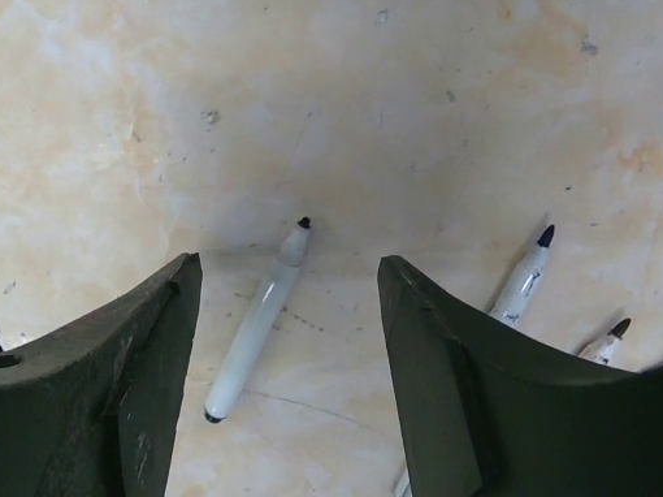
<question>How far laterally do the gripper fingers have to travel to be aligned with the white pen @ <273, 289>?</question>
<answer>That's 0.6 cm left.</answer>
